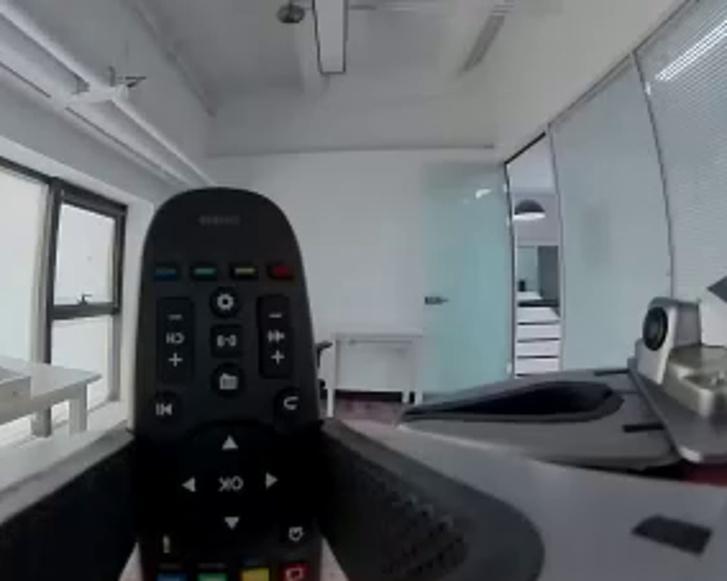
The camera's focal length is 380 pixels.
Prompt: Camera-wise, pixel (62, 195) or pixel (247, 108), which is closer?
Response: Pixel (62, 195)

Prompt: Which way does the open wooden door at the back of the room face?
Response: The door is glass, not wooden.

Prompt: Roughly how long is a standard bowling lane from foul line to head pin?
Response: About 18 m (60 ft)

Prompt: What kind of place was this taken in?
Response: An indoor room, likely an office

Prompt: How much is the distance from the remote control located at (223, 362) to pixel (62, 195)? No need to be exact.
Response: Approx. 2.6 meters

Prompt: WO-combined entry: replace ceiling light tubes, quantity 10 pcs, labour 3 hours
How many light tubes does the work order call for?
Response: 10 pcs

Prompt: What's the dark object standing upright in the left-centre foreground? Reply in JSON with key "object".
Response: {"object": "remote control"}

Prompt: Guess how far the remote control located at (223, 362) is from the lens. No need to be exact.
Response: Approx. 0.1 meters

Prompt: What distance separates pixel (490, 336) from the camera? No need to be exact.
Response: Approx. 3.9 meters

